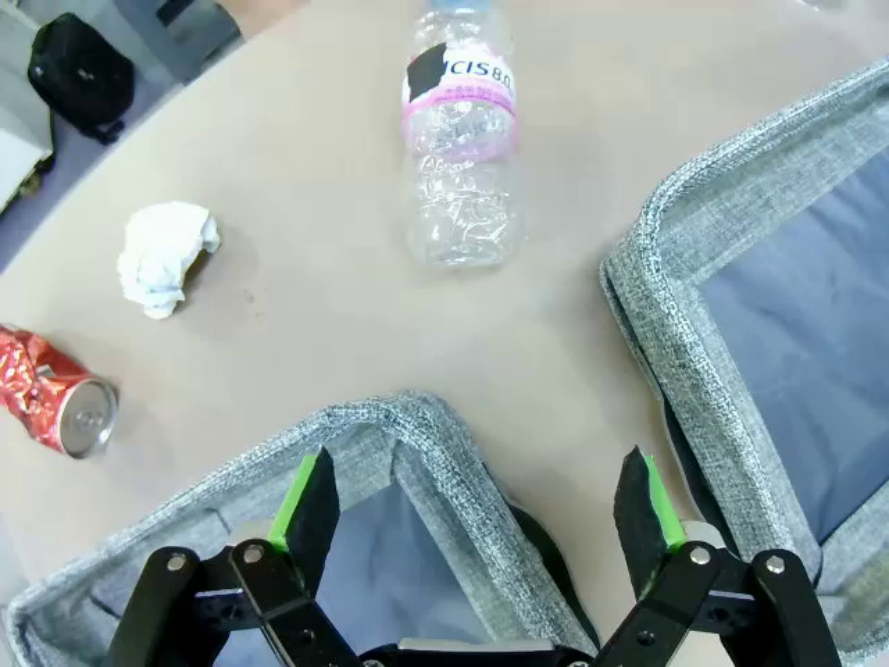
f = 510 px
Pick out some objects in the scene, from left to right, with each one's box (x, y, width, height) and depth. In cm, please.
crushed red soda can: [0, 325, 117, 134]; 22.3 cm
gray fabric storage bin: [7, 392, 589, 275]; 15.8 cm
black backpack: [28, 13, 107, 132]; 110.3 cm
crumpled white paper: [117, 201, 104, 119]; 23.7 cm
clear plastic bottle: [403, 0, 121, 267]; 20.2 cm
gray fabric storage bin: [601, 60, 288, 604]; 21.7 cm

